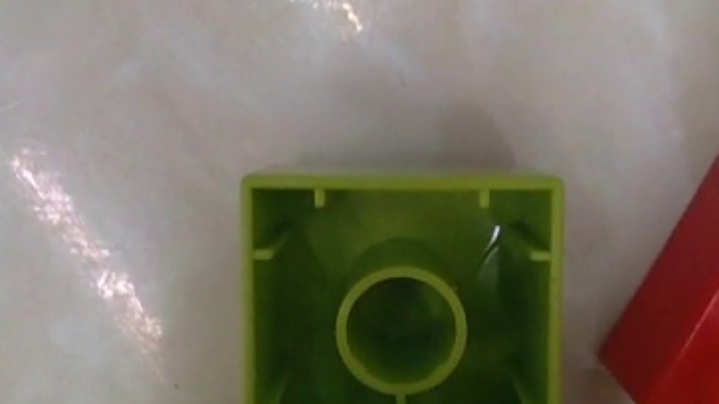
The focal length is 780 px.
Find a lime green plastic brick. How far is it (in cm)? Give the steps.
Location: (357, 323)
Edges: (248, 398), (557, 398)
Size in the image = 557 − 248 = 309 px
Physical size ≈ 3.1 cm
Distance from the camera = focal length × physical size ÷ size in the image = 780 × 3.1 ÷ 309 = 7.8 cm
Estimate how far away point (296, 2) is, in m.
0.098
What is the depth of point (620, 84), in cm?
9.9
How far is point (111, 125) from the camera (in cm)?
9.9
